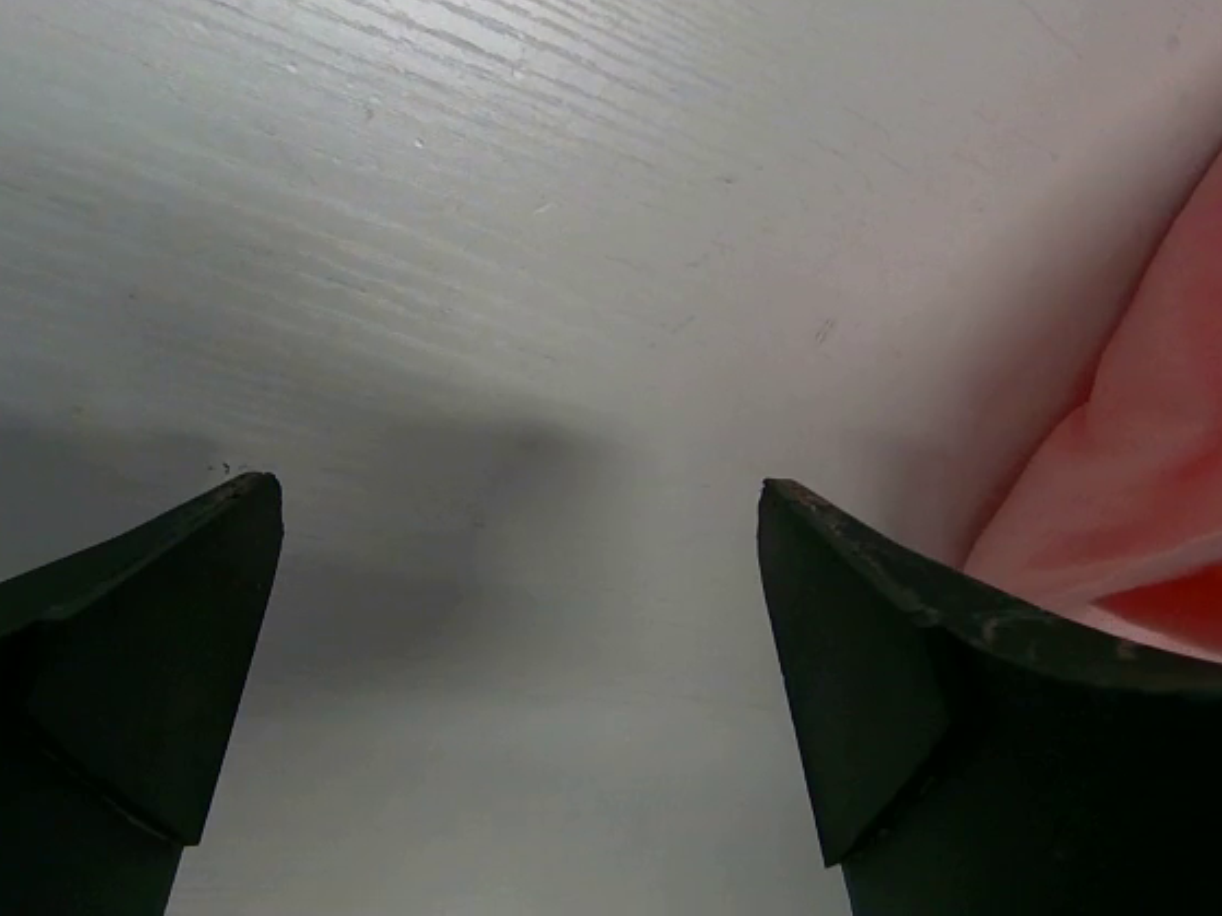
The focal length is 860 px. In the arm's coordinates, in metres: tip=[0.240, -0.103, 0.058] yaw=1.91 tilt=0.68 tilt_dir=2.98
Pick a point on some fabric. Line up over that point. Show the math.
Fabric: at (1126, 527)
Spot straight below the gripper: (446, 414)
Error right in the picture ≈ 0.176 m
Error up in the picture ≈ -0.041 m
Picture right, in the arm's axes = (cos(yaw), sin(yaw)) = (cos(1.91), sin(1.91)) = (-0.333, 0.943)
Picture up, in the arm's axes = (-sin(yaw), cos(yaw)) = (-0.943, -0.333)
Move = error right × picture right + error up × picture up = 0.176 × (-0.333, 0.943) + (-0.041) × (-0.943, -0.333) = (-0.020, 0.180) m
Goal = tip + move = (0.240, -0.103) + (-0.020, 0.180) = (0.220, 0.077) m
Length of the move = √((-0.020)² + 0.180²) = 0.181 m
Lined up to begin with (within 0.02 m)? 0.181 ≥ 0.02, so no
